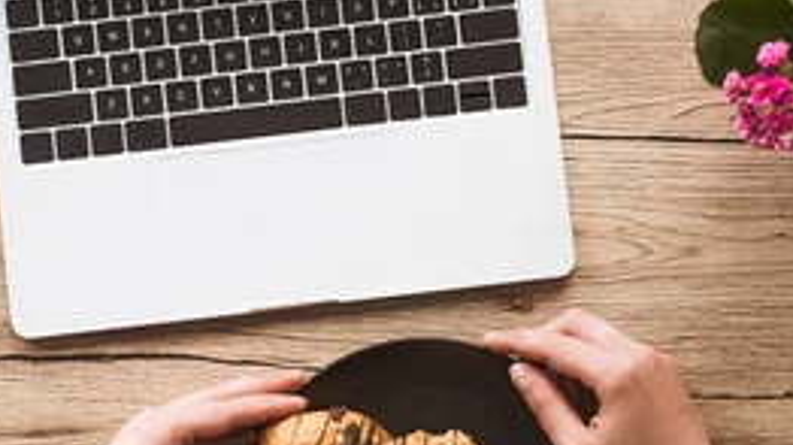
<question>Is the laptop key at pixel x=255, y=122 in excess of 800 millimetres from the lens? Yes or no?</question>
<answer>yes</answer>
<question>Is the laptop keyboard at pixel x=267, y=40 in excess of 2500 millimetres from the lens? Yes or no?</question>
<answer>no</answer>
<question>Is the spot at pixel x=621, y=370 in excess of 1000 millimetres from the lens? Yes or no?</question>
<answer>yes</answer>
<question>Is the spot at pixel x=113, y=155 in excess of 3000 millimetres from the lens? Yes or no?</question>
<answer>no</answer>
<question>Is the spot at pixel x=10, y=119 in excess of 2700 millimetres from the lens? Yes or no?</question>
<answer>no</answer>
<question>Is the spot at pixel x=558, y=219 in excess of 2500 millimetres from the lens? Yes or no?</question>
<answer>no</answer>
